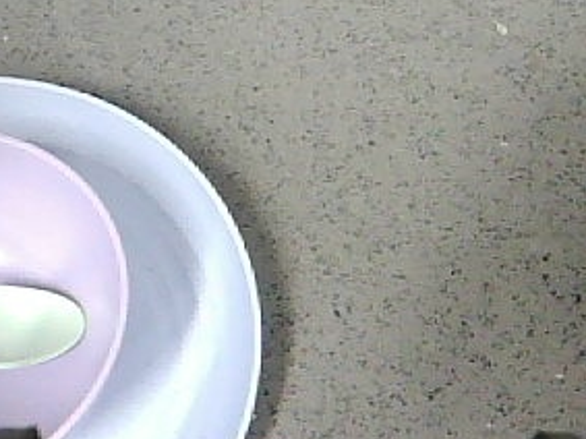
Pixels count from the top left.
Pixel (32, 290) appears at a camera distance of 38.9 centimeters.
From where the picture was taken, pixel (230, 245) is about 39.4 centimeters away.
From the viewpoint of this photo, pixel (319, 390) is 39.5 centimeters away.
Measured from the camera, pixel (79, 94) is 41.9 centimeters away.
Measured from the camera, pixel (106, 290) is 37.2 centimeters away.
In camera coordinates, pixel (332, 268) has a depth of 42.0 centimeters.
